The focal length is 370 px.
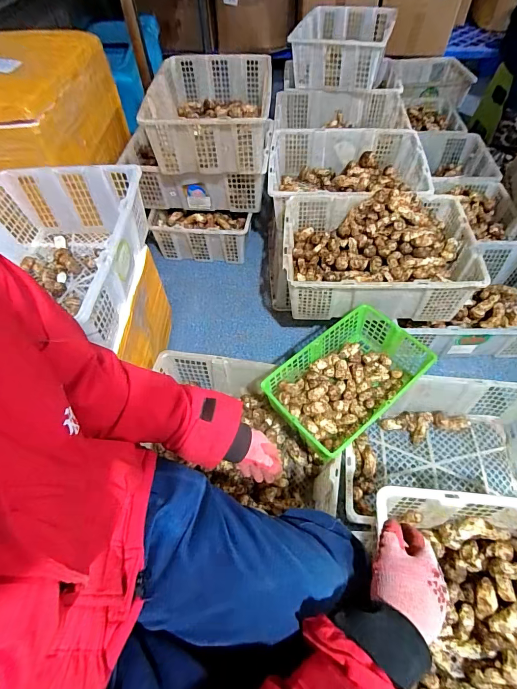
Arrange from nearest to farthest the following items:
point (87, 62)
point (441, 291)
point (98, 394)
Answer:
point (98, 394) < point (441, 291) < point (87, 62)

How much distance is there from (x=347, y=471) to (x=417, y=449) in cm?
26.3

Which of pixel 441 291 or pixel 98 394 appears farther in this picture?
pixel 441 291

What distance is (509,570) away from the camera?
561 mm

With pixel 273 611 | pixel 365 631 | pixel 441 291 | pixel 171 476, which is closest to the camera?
pixel 365 631

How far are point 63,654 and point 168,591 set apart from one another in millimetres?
106

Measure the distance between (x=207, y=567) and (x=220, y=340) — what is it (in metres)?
0.806

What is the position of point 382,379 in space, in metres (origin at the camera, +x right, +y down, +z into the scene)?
(0.289, 0.082, 0.847)

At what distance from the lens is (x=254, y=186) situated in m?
1.144

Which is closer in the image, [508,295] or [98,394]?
[98,394]

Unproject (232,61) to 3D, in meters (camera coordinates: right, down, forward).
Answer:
(-0.087, -0.947, 1.229)

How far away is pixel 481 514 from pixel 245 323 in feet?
2.610

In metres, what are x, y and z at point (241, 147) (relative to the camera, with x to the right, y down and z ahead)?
(-0.048, -0.552, 1.030)

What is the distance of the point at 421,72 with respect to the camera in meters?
2.057

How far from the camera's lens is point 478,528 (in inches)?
23.72

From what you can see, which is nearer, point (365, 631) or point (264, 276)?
point (365, 631)

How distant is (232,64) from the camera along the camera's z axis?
1.236 metres

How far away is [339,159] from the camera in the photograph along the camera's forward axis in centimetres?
126.0

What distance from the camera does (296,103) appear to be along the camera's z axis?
1.452 metres

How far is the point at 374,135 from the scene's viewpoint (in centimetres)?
119.8

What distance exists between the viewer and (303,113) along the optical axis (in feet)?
4.835

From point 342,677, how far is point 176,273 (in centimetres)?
121.4

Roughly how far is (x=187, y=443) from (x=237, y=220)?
98.6 centimetres
